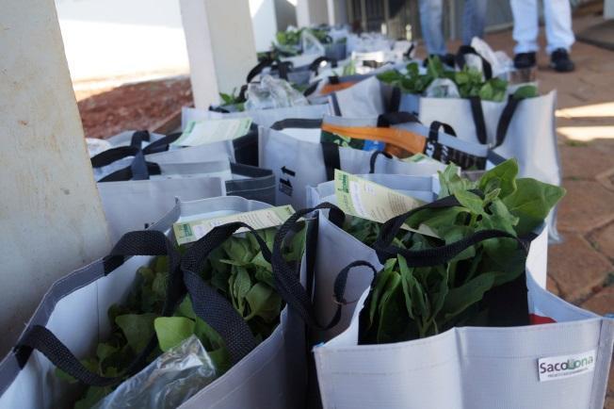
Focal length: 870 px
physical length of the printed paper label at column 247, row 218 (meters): 0.20
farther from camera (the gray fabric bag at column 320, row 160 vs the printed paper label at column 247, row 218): gray fabric bag
